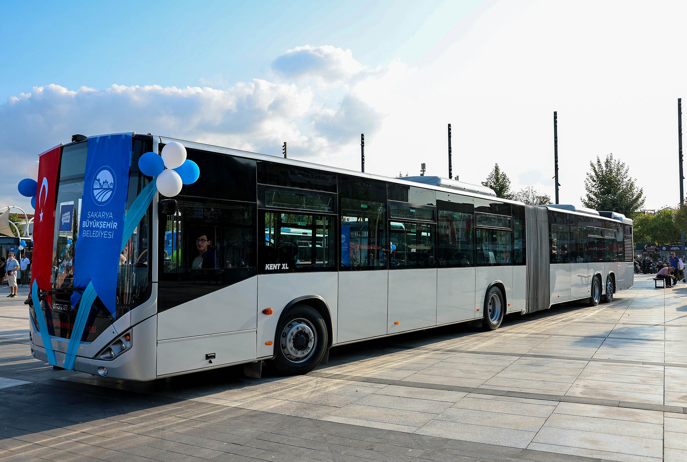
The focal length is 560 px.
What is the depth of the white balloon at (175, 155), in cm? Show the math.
Opposite edges: (173, 141), (173, 168)
Actual span ≈ 31.2 cm
Span in the image = 168 - 141 = 27 px
Depth = focal length · actual span / span in the image = 560 · 31.2 / 27 = 647.1 cm
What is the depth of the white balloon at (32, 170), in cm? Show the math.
Opposite edges: (37, 160), (36, 181)
Actual span ≈ 28.4 cm
Span in the image = √((37 - 36)² + (181 - 160)²) = 21 px
Depth = focal length · actual span / span in the image = 560 · 28.4 / 21 = 757.3 cm
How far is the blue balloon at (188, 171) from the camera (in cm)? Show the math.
Opposite edges: (182, 164), (195, 181)
Actual span ≈ 25.8 cm
Span in the image = √((195 - 182)² + (181 - 164)²) = 21 px
Depth = focal length · actual span / span in the image = 560 · 25.8 / 21 = 688.0 cm
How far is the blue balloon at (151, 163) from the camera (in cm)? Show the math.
Opposite edges: (138, 164), (164, 164)
Actual span ≈ 29.5 cm
Span in the image = 164 - 138 = 26 px
Depth = focal length · actual span / span in the image = 560 · 29.5 / 26 = 635.4 cm
